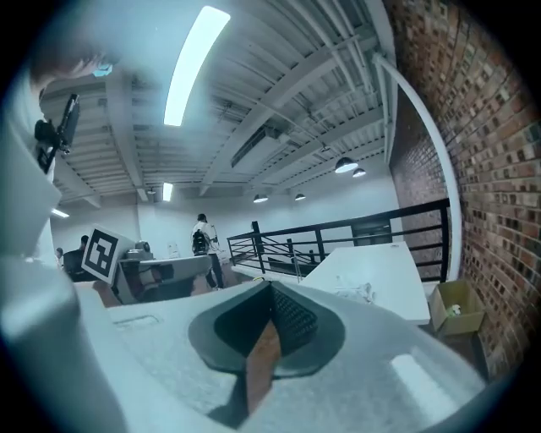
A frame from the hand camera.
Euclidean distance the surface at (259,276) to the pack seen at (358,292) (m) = 2.53
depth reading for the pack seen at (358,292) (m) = 0.39
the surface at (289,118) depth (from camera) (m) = 1.67
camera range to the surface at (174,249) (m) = 3.52
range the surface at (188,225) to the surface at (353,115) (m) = 5.73
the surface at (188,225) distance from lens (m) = 3.97
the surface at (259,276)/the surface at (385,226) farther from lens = surface at (385,226)
